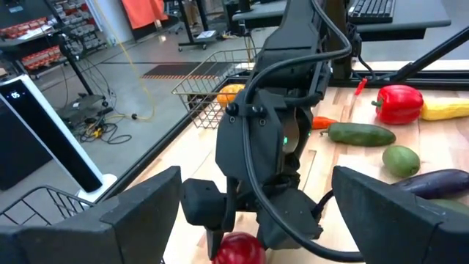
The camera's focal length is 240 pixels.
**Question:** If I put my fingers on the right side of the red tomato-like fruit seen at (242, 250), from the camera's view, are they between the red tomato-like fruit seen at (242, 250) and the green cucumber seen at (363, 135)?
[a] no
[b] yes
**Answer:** b

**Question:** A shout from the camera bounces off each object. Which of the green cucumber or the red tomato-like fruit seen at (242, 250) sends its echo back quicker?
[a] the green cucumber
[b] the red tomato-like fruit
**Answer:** b

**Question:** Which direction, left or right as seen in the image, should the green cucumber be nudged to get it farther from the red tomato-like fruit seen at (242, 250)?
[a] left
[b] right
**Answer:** b

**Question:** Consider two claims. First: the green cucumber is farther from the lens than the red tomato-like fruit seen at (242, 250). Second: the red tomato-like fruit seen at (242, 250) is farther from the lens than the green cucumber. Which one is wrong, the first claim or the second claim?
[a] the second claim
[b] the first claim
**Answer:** a

